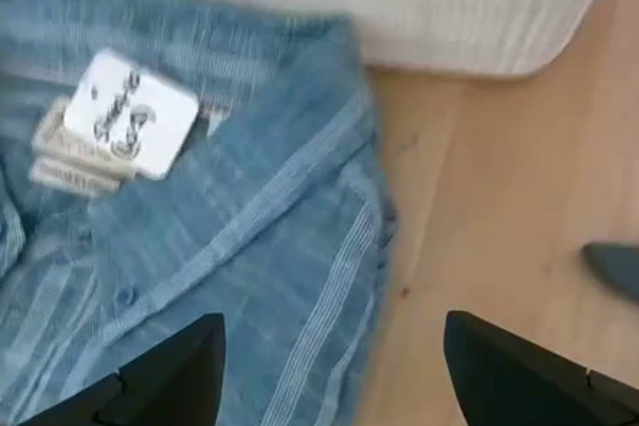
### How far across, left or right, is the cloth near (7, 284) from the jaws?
0.117 m left

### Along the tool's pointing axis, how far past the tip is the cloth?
0.063 m

